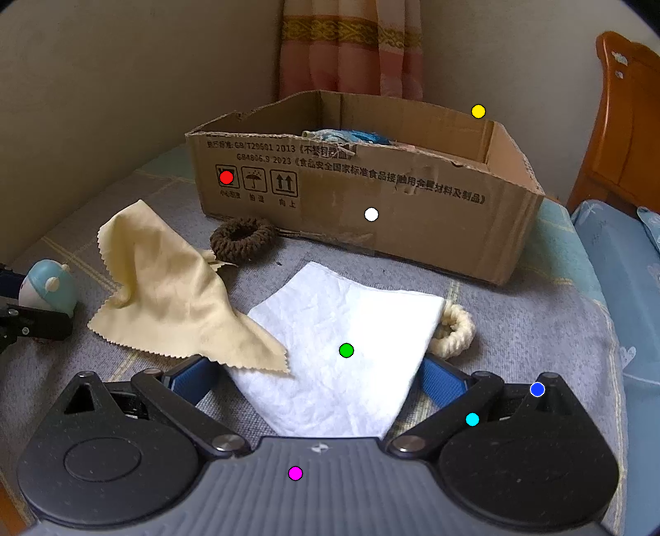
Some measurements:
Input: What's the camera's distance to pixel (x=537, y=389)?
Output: 7.0 cm
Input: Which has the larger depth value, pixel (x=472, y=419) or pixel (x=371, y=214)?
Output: pixel (x=371, y=214)
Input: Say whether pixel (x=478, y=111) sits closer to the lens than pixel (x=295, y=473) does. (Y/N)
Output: N
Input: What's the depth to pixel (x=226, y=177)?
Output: 21.3 cm
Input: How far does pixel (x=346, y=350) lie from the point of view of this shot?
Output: 15.3 cm
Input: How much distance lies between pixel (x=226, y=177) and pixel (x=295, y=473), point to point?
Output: 21.2 cm
